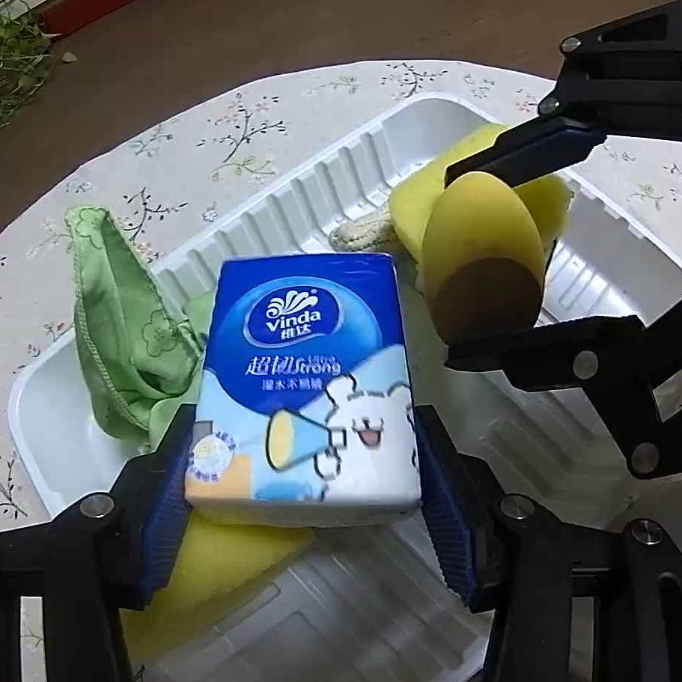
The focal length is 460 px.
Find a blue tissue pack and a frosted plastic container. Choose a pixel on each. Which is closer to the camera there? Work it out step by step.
Blue tissue pack: pixel (305, 430), depth ≈ 9.3 cm
Frosted plastic container: pixel (359, 637), depth ≈ 13.7 cm
Depths: 9.3 < 13.7
Answer: blue tissue pack
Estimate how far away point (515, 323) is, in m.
0.128
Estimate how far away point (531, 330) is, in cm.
11.1
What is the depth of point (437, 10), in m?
1.165
